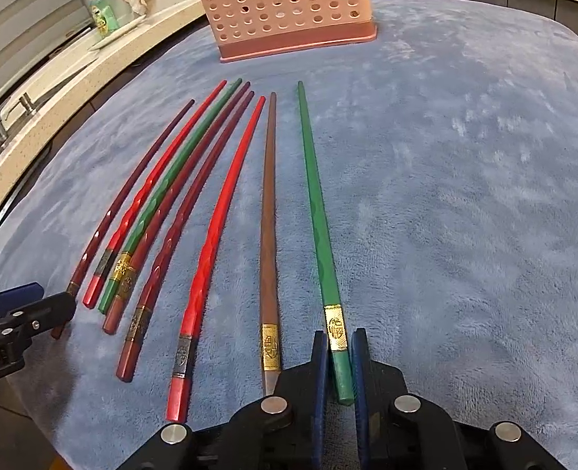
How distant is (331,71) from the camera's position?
0.865ft

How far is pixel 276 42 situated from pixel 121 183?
221 mm

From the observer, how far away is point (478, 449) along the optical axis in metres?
0.05

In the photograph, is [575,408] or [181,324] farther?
[181,324]

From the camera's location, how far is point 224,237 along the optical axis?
0.17 meters

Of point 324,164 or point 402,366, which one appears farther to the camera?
point 324,164

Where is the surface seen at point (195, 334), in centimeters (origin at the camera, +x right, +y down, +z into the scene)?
(-4.4, 4.4, 14.0)

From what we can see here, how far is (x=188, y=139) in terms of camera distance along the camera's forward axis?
0.827 feet

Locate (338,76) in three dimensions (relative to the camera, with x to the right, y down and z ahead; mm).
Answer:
(38, -136, 253)

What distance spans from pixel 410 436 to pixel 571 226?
13.8 centimetres

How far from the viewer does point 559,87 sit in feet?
0.61

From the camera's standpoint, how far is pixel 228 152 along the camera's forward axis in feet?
0.73

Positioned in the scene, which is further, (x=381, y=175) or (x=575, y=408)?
(x=381, y=175)

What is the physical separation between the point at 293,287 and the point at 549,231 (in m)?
0.13

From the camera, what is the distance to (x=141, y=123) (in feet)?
1.01

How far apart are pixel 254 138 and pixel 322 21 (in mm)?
179

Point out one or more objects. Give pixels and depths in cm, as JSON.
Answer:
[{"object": "outermost green chopstick", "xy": [318, 219], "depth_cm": 16.1}, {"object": "brown chopstick", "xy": [268, 235], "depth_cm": 16.4}]

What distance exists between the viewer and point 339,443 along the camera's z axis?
0.10 metres
